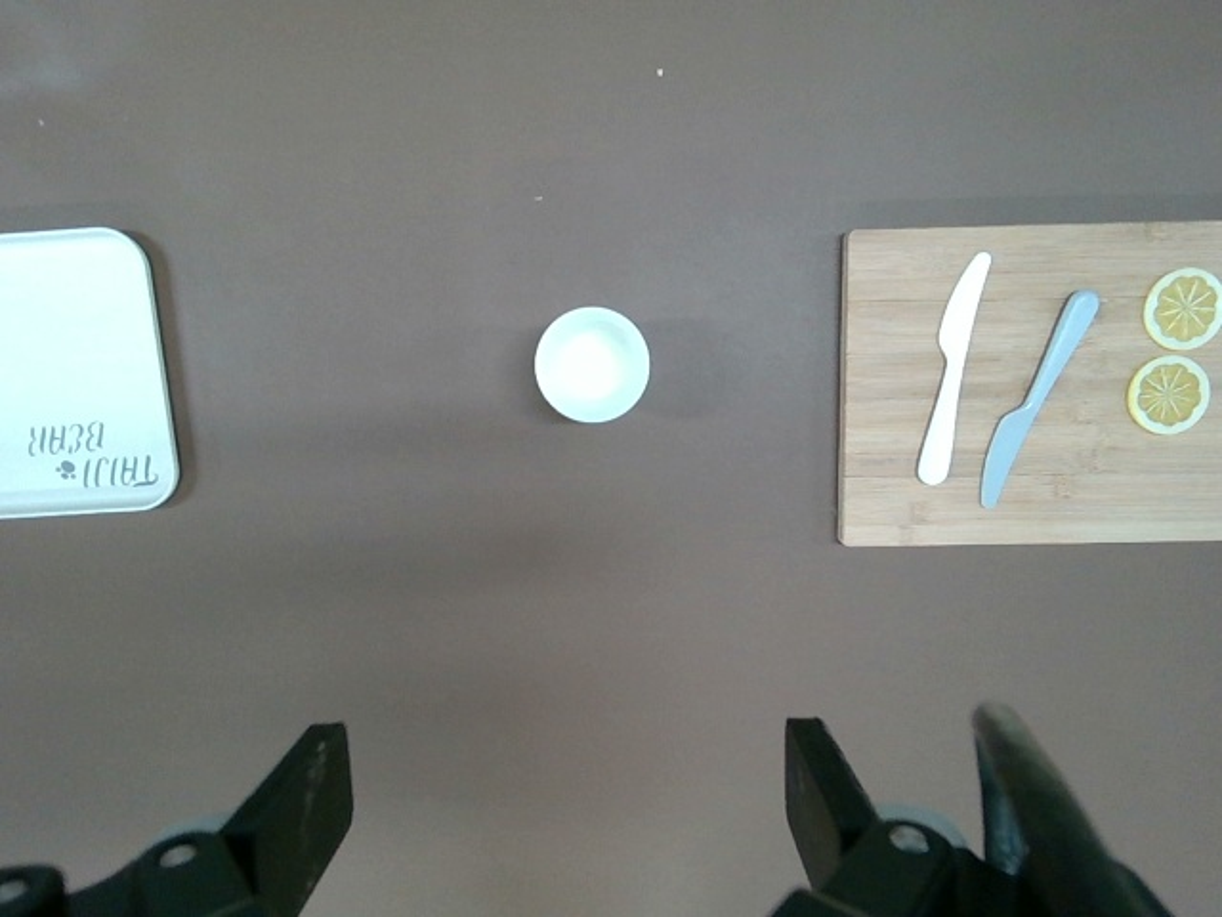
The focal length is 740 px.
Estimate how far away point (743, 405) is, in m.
0.57
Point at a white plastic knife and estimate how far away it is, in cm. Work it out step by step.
Pixel: (965, 300)
Endpoints: (927, 484), (972, 259)
Size in the image = √((972 - 927)² + (484 - 259)²) = 229 px
Real size ≈ 16.8 cm
Depth = focal length · real size / size in the image = 740 · 16.8 / 229 = 54.3 cm
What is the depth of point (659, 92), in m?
0.54
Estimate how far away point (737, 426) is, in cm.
57.2
